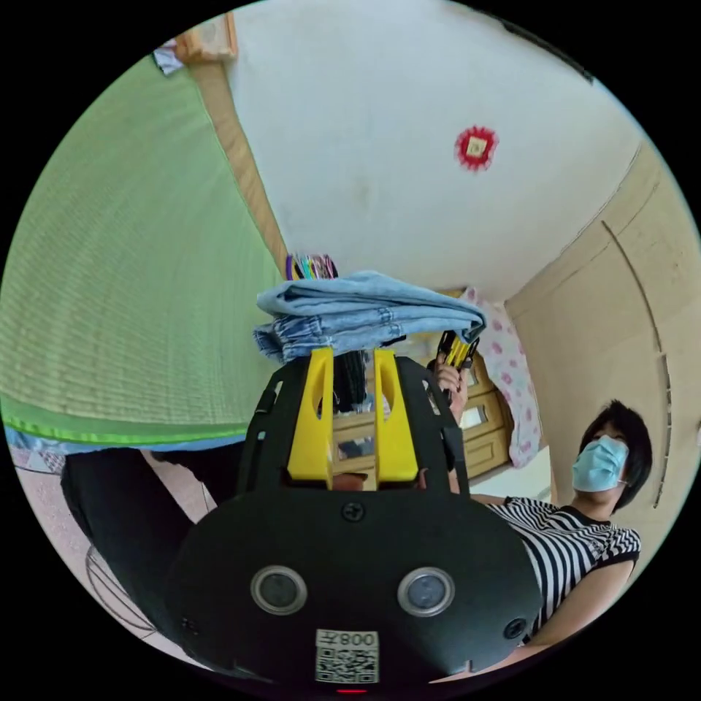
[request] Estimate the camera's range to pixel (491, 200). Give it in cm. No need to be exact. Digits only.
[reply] 89
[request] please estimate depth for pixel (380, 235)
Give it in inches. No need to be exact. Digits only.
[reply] 46
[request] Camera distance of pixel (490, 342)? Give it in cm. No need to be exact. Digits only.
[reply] 183
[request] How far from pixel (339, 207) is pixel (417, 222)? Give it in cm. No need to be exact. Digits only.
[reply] 51
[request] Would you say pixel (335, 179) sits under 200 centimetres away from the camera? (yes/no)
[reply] Yes.
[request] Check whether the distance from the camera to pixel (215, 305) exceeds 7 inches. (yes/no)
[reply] Yes.
